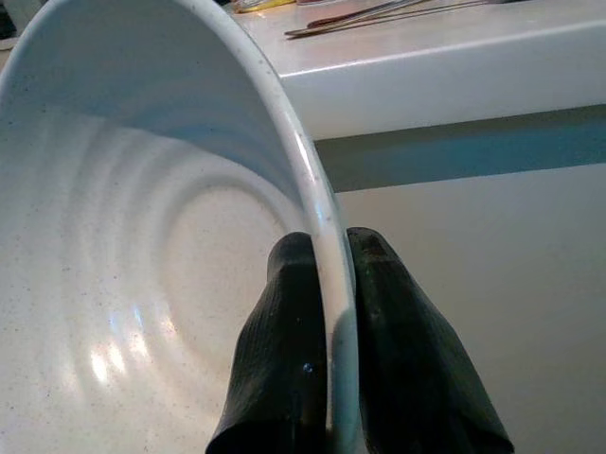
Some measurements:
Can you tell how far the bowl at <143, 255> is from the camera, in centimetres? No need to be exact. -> About 15 centimetres from the camera.
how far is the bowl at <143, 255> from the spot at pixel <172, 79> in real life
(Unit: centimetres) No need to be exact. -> Looks like 7 centimetres.
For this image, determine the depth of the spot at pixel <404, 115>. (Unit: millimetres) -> 195 millimetres, roughly.
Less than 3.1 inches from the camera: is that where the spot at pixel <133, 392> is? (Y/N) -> N.
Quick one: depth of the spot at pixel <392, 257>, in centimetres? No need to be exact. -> I'd say 8 centimetres.
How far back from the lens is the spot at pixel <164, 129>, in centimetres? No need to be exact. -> Roughly 13 centimetres from the viewpoint.
